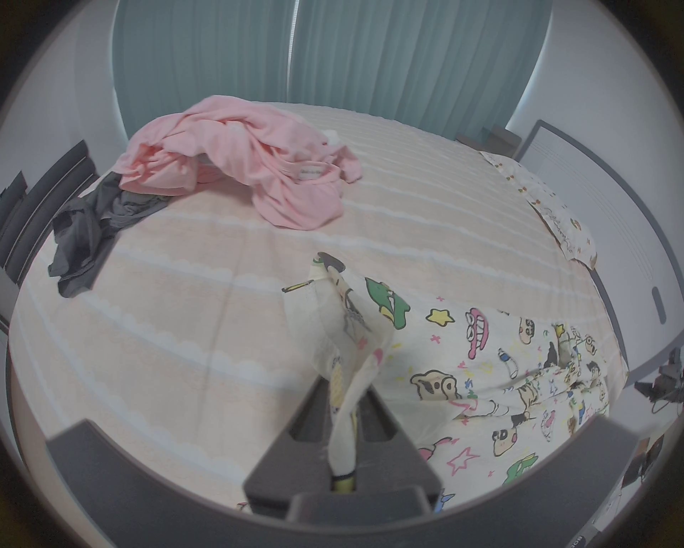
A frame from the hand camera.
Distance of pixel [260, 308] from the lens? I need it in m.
0.155
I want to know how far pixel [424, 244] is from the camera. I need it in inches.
9.3
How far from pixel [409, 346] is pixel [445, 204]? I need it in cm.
30.5
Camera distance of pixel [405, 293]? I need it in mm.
186
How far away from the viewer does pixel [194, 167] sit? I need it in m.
0.191
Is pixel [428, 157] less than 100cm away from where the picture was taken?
yes
